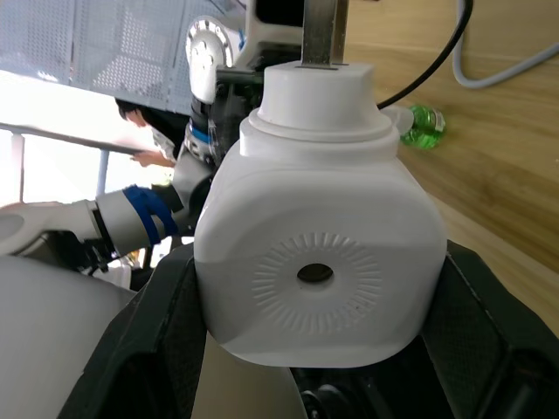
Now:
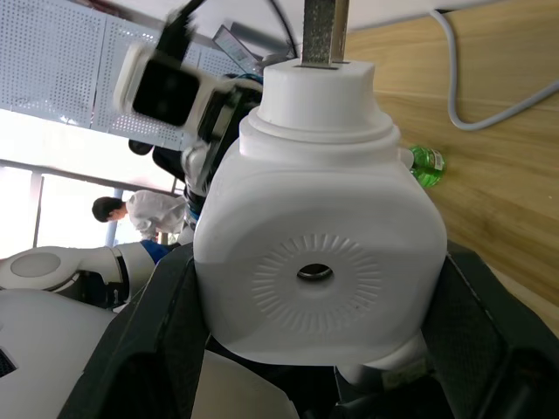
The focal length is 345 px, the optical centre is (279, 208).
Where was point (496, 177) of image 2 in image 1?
[500, 139]
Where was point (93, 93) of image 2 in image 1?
[70, 46]
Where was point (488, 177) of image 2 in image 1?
[491, 139]
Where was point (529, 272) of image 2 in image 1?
[528, 237]
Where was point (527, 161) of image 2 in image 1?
[535, 122]
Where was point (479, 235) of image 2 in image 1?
[479, 199]
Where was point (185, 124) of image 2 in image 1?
moved
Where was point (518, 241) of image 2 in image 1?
[519, 205]
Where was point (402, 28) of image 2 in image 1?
out of view
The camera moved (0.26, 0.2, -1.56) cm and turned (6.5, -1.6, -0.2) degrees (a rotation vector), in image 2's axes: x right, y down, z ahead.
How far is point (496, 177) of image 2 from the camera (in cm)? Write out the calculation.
In image 1: (500, 139)
Lens distortion: small
Corrected for the turn = (500, 139) rotated by (-6.5, 1.6, 0.2) degrees = (510, 179)
Parallax in x = 510 - 496 = 14 px
Pixels from centre = 510 - 279 = 231 px
Depth = (focal length × move right - pixels from centre × move ahead) / parallax = (345 × 0.26 - 231 × (-1.56)) / 14 = (89.7 - (-360.36)) / 14 = 450.06 / 14 = 32.1 cm
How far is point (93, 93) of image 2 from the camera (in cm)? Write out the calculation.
In image 1: (70, 46)
Lens distortion: small
Corrected for the turn = (70, 46) rotated by (-6.5, 1.6, 0.2) degrees = (92, 93)
Parallax in x = 92 - 93 = -1 px, too small to triangulate
Depth by eye ≈ 129.4 cm
